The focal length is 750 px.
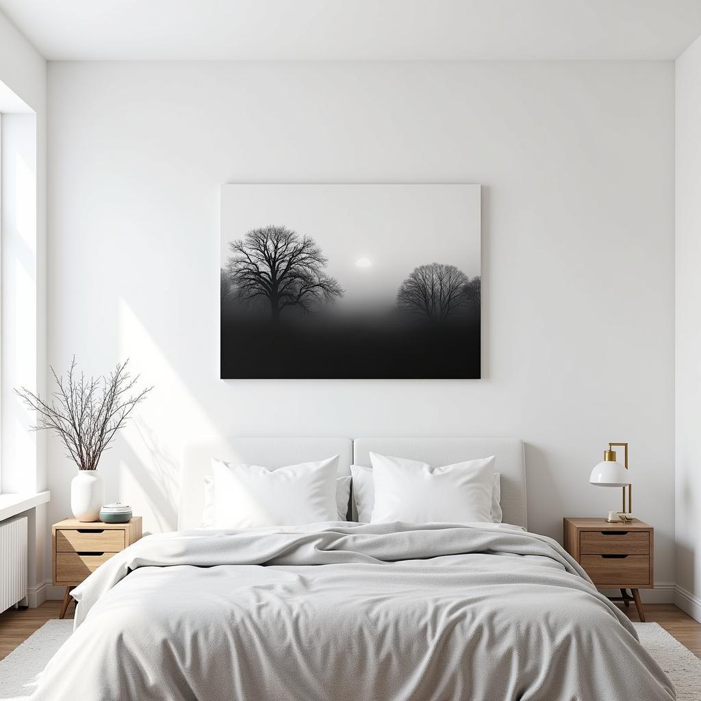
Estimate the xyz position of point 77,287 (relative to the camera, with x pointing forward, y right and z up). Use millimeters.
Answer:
(4414, -1608, 369)

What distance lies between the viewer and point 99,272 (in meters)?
4.41

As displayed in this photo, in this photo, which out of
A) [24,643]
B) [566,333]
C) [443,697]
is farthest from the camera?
[566,333]

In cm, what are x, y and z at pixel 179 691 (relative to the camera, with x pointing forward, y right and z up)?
(237, -54, -108)

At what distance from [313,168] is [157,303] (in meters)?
1.21

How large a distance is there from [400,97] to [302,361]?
5.46ft

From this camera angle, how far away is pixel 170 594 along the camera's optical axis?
8.70ft

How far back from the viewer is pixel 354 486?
4164mm

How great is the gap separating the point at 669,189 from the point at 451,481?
7.15ft

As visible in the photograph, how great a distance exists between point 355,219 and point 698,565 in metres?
2.71

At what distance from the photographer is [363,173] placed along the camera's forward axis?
14.5ft

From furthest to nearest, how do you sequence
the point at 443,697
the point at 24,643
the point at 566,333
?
the point at 566,333
the point at 24,643
the point at 443,697

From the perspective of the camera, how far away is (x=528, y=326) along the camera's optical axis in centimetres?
441

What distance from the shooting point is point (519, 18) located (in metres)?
3.92

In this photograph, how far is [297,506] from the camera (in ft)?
12.6

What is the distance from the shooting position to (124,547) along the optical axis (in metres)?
4.00

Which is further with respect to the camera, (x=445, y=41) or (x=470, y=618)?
(x=445, y=41)

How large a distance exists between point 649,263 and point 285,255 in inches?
84.4

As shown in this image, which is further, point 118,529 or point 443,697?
point 118,529

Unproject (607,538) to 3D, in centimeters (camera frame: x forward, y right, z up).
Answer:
(405, 139, -102)

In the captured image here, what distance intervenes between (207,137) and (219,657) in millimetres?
3039

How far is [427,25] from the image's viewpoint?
3998 millimetres
